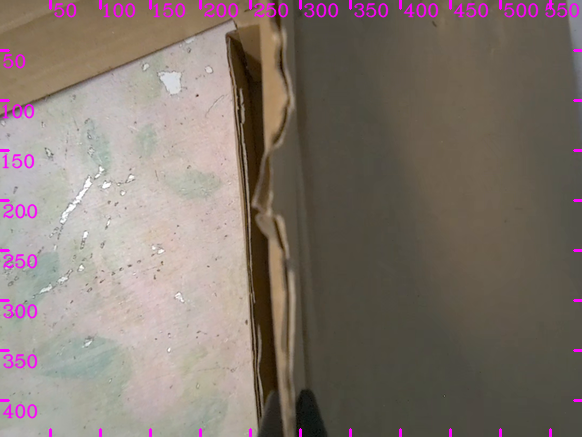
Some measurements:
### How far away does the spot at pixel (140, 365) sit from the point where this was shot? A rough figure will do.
roughly 9 inches

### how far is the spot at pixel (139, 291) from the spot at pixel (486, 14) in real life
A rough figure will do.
roughly 9 inches

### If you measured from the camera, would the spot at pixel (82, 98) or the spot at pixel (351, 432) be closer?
the spot at pixel (351, 432)

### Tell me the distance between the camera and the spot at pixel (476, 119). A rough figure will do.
roughly 6 inches

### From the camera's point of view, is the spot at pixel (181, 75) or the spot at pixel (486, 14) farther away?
the spot at pixel (181, 75)

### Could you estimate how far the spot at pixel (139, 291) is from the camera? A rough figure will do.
roughly 9 inches

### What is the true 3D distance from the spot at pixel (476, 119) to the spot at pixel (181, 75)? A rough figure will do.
roughly 7 inches

